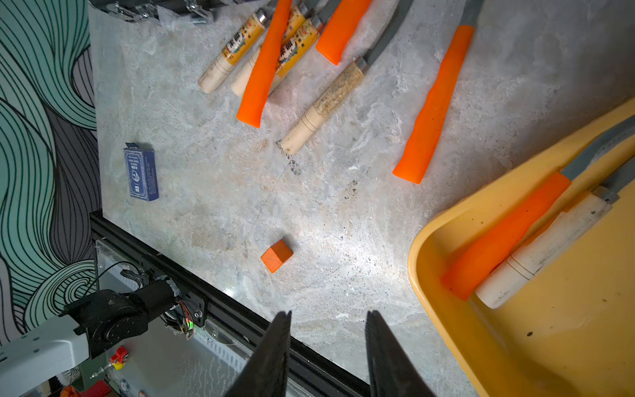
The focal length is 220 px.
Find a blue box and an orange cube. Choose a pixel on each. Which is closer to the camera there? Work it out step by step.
Blue box: pixel (141, 172), depth: about 42.1 cm
Orange cube: pixel (277, 256), depth: about 32.0 cm
Comparison: 32.0 < 42.1
Closer to the camera: orange cube
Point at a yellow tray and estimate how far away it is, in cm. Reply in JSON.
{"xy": [566, 343], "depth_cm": 22.5}
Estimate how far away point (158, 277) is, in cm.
47.0
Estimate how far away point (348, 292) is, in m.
0.318
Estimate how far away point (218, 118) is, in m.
0.351
